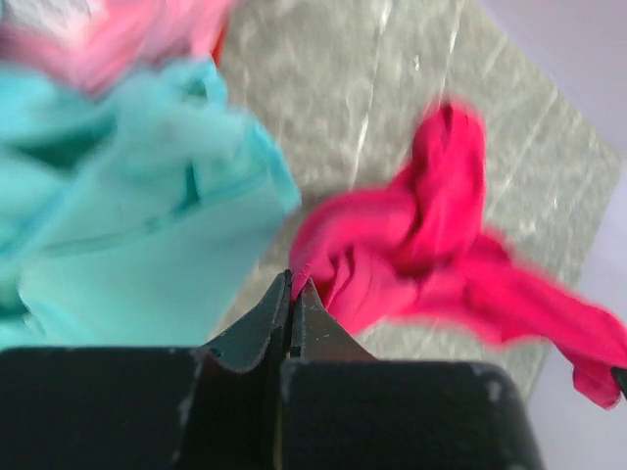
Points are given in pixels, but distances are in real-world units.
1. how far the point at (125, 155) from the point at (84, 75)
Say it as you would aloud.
three centimetres
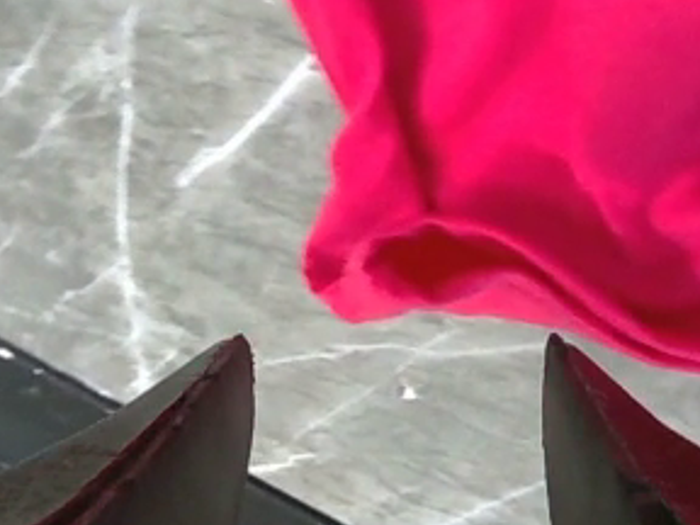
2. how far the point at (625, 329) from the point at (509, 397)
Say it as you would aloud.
six centimetres
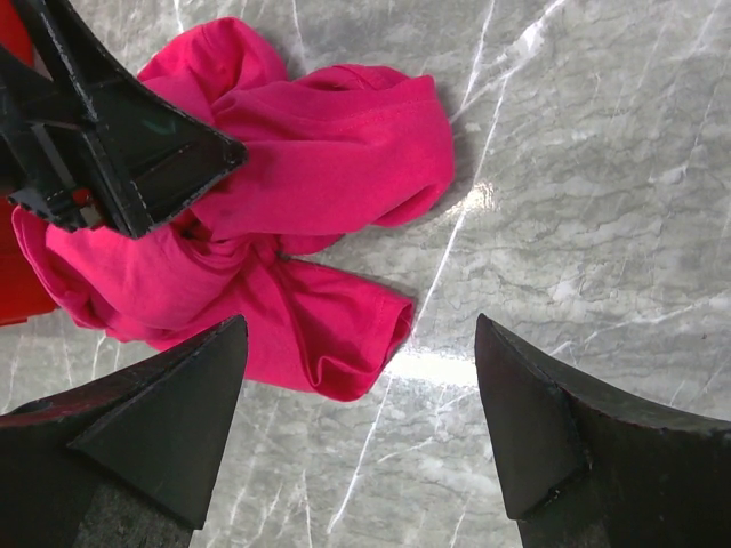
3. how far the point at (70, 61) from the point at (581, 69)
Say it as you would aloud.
twenty-three centimetres
